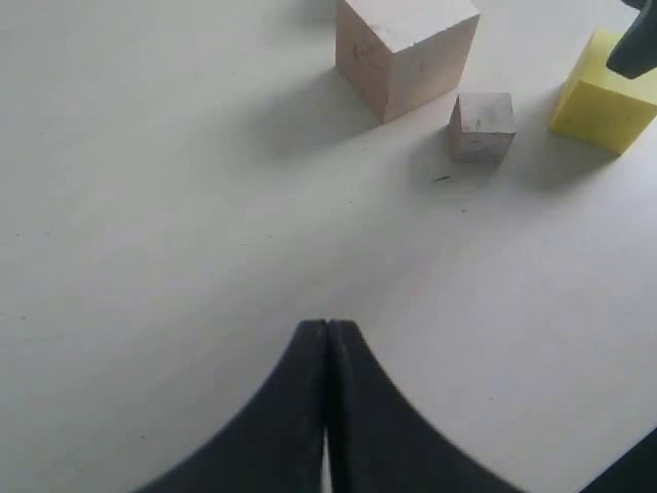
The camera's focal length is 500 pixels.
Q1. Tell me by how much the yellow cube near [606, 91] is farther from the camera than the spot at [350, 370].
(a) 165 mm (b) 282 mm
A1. b

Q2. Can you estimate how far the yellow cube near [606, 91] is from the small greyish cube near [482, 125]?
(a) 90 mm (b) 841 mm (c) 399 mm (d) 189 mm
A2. a

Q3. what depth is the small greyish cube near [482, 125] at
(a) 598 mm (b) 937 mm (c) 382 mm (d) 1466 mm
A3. c

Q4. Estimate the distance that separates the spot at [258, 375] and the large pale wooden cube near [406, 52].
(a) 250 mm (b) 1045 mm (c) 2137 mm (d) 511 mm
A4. a

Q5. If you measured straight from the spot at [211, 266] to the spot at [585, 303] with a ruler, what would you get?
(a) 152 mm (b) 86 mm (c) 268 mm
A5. c

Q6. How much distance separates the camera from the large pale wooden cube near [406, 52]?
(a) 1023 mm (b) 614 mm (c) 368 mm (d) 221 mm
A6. c

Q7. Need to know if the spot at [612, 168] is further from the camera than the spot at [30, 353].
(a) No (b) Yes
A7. b

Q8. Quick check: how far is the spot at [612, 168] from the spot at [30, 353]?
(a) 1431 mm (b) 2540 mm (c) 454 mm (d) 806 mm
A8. c

